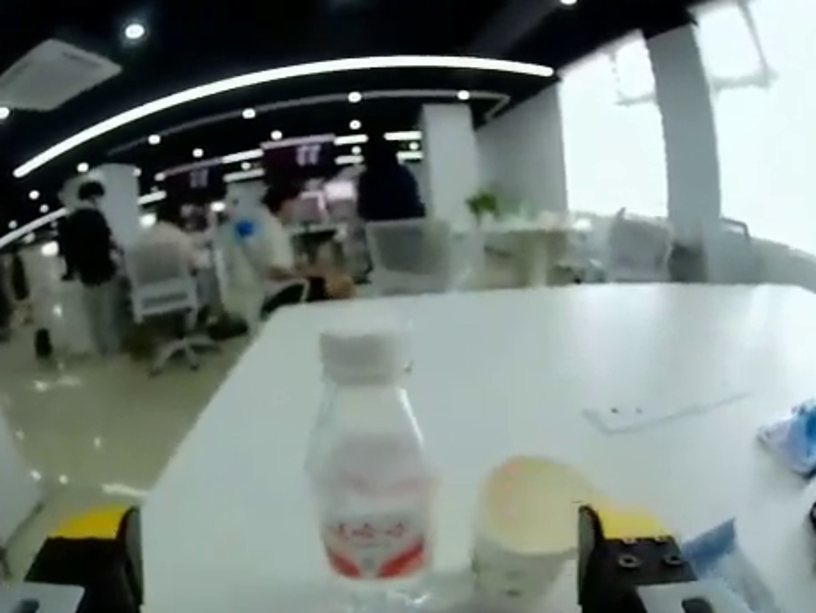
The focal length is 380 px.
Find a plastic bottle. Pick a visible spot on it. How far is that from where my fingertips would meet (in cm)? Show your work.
Where the fingertips would meet: at (349, 495), depth ≈ 12.4 cm
Plastic bottle: at (367, 466), depth ≈ 12.8 cm
Forward = object depth - fingertip depth = 12.8 - 12.4 = 0.4 cm
Right of the fingertips ≈ 0.6 cm
Down from the fingertips ≈ -1.0 cm
Total distance = sqrt(forward^2 + right^2 + down^2) = sqrt(0.4^2 + 0.6^2 + (-1.0)^2) = 1.2 cm
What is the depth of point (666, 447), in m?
0.26
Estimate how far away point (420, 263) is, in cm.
189.4
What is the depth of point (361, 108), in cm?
480.0
